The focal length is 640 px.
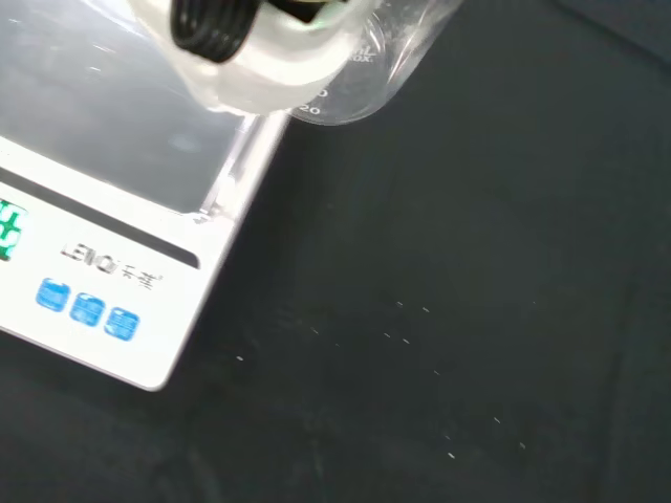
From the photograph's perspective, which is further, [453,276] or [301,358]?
[453,276]

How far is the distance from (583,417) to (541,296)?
3.00 inches

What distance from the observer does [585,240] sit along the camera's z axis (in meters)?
0.425

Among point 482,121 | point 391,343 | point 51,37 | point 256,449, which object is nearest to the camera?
point 51,37

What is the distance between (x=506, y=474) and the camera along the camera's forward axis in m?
0.363

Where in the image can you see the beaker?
[362,63]

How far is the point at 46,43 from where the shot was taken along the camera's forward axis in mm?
287

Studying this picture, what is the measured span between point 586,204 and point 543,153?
0.045 metres

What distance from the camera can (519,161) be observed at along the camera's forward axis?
1.400 ft

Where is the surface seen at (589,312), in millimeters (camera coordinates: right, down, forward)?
(160, 38, 410)

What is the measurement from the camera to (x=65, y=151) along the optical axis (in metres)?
0.280

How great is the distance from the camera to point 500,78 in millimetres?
441

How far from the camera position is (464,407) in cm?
36.7

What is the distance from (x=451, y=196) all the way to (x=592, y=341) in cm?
12.7

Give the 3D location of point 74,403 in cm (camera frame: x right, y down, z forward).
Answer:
(-12.6, 7.2, 30.8)

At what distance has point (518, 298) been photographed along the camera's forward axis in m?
0.398

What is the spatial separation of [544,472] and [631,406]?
76 millimetres
